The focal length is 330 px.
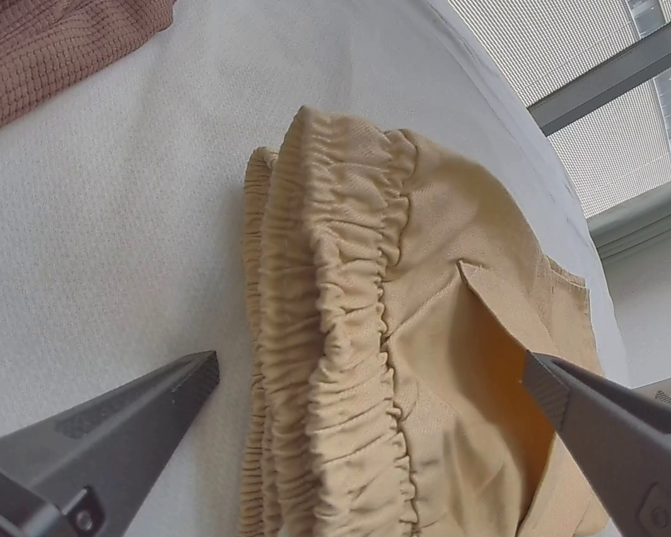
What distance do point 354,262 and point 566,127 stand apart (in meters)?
1.55

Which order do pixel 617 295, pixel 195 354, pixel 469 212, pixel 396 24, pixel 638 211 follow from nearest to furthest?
pixel 195 354
pixel 469 212
pixel 396 24
pixel 638 211
pixel 617 295

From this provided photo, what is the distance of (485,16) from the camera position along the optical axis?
88.4cm

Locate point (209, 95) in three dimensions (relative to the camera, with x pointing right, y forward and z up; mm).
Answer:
(-50, 111, 65)

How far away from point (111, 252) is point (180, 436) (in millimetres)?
50

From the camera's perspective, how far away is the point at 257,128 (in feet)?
0.41

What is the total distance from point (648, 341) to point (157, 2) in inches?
87.92

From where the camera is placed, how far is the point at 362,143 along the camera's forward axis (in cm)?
7.7

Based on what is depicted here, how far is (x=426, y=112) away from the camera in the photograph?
24.2 cm

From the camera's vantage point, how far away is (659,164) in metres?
1.11

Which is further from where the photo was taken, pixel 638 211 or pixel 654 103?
pixel 638 211

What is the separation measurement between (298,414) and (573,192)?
1524 mm

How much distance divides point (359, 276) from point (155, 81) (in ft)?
0.33

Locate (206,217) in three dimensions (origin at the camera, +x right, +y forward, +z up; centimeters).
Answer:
(-4.2, 10.1, 1.5)

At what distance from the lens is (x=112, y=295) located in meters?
0.08

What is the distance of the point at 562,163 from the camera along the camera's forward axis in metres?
1.27

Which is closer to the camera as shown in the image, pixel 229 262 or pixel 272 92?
pixel 229 262

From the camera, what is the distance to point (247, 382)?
0.316 feet

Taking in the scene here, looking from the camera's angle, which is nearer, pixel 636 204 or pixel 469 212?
pixel 469 212

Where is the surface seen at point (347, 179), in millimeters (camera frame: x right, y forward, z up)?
(3, 75, 21)

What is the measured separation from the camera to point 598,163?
121.9 cm

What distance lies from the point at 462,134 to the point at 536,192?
0.889 feet

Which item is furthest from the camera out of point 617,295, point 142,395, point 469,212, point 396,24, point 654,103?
point 617,295
